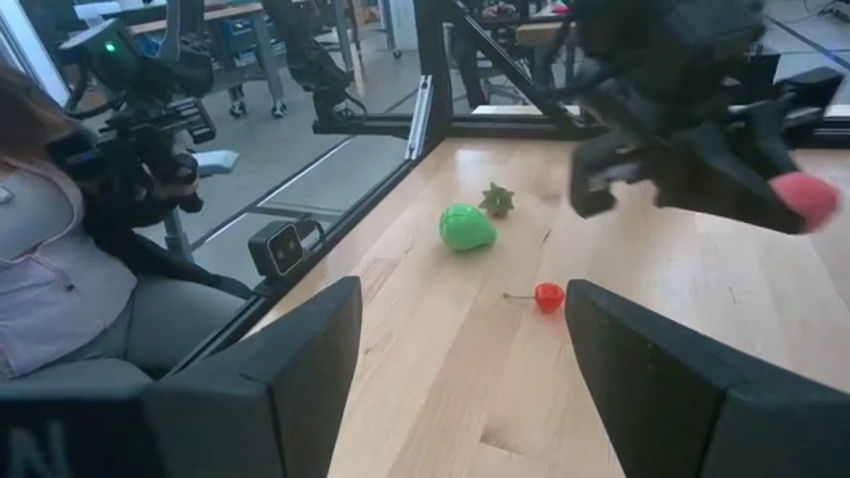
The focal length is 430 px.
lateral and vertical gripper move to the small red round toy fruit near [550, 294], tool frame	right by 9.7 centimeters and down by 11.7 centimeters
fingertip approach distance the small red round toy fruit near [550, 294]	22.7 centimeters
